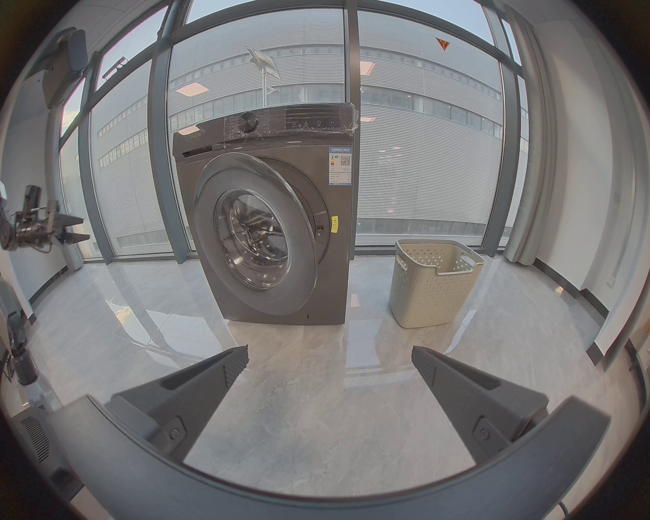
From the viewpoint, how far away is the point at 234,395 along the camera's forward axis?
47.4 cm

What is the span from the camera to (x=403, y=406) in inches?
17.57

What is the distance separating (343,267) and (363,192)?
77.2cm

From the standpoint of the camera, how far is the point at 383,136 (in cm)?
99.1

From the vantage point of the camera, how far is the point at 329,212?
52.9 cm

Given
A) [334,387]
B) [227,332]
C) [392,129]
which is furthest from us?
[392,129]

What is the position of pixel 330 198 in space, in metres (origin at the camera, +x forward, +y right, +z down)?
(0.509, 0.012, -0.182)

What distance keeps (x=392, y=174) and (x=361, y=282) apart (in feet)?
2.568

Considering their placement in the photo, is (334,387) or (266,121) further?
(334,387)

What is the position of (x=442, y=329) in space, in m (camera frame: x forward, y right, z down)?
(0.717, 0.557, 0.337)

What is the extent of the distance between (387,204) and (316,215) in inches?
34.97

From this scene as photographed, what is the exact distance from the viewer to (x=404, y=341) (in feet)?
2.255

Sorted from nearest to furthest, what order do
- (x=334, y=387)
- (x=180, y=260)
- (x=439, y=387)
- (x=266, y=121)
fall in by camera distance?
(x=439, y=387)
(x=266, y=121)
(x=334, y=387)
(x=180, y=260)

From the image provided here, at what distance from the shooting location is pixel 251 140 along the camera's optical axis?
1.361ft

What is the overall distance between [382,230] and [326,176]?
967 millimetres

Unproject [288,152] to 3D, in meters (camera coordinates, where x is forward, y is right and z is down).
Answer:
(0.440, -0.106, -0.300)

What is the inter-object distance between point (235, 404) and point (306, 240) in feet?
1.976

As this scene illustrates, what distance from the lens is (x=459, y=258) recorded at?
76.2 cm

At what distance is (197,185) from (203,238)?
17.8 centimetres

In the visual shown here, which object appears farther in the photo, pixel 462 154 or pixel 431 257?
pixel 462 154

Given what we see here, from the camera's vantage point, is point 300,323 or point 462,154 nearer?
point 300,323

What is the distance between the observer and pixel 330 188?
494 mm

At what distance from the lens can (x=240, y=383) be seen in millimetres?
521
